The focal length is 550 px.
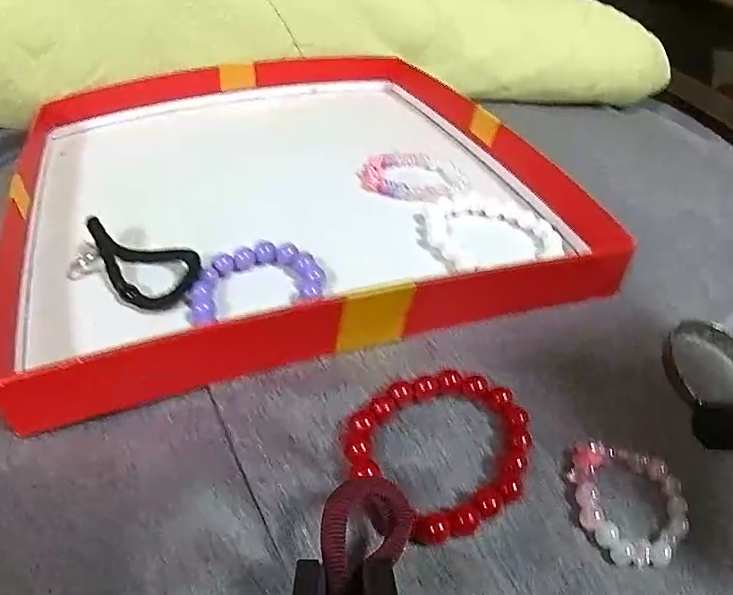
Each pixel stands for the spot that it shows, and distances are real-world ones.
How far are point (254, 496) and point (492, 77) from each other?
0.404 metres

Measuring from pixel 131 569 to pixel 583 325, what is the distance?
0.199 m

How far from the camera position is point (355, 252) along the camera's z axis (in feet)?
0.797

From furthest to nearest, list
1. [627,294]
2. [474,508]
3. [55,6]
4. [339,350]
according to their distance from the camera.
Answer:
1. [55,6]
2. [627,294]
3. [339,350]
4. [474,508]

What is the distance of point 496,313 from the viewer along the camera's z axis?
0.725ft

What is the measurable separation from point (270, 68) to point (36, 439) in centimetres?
31.2

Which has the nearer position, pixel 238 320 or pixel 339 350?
pixel 238 320

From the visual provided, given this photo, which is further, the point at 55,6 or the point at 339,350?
the point at 55,6

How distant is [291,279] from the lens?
0.225 meters

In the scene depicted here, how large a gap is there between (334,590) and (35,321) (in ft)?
0.564

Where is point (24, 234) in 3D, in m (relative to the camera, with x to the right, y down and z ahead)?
(-0.164, -0.040, 0.233)

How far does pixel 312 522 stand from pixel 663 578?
0.114m

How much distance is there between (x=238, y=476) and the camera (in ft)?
0.513

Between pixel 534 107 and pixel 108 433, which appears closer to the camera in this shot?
pixel 108 433

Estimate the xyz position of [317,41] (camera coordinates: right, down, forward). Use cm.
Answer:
(-3.3, -19.6, 38.3)

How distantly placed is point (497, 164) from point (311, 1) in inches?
7.41

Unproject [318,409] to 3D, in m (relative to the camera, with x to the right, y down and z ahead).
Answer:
(-0.016, 0.037, 0.179)

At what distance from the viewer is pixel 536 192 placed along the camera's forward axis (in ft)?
0.957

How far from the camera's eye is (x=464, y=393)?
18.6 centimetres

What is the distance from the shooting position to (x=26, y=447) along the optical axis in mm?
157

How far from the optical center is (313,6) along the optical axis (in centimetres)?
37.0

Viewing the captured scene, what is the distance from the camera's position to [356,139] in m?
0.336

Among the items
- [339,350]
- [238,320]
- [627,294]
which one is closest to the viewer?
[238,320]
